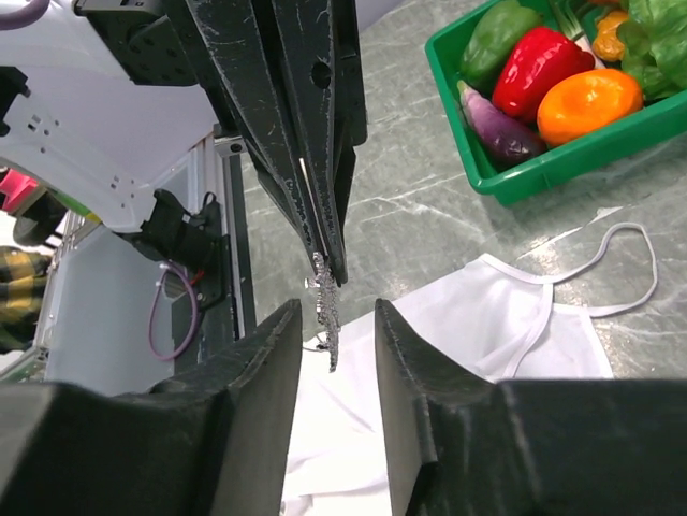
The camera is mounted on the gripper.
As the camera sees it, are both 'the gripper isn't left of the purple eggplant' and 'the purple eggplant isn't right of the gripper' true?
No
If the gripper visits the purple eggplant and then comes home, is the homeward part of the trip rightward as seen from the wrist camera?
No
